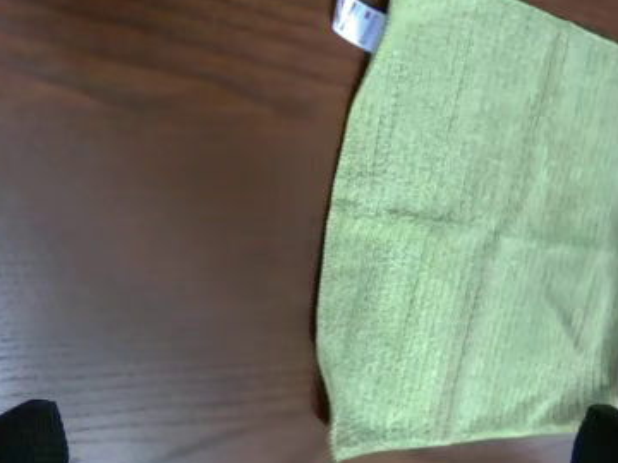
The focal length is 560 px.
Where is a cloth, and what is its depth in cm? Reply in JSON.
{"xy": [521, 122], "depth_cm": 37.9}
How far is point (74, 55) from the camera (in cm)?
24.8
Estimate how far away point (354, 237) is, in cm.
33.7
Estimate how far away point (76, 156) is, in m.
0.258
